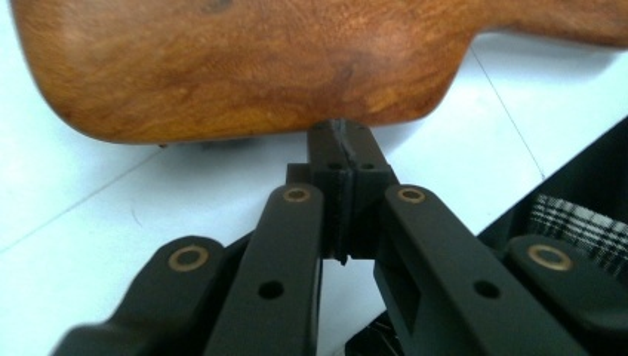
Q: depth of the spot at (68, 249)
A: 4.6 inches.
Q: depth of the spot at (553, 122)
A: 6.2 inches.
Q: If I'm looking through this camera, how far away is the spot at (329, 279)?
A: 5.3 inches.
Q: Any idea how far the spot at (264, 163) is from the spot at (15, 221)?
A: 3.5 inches.
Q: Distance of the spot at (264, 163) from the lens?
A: 5.1 inches.
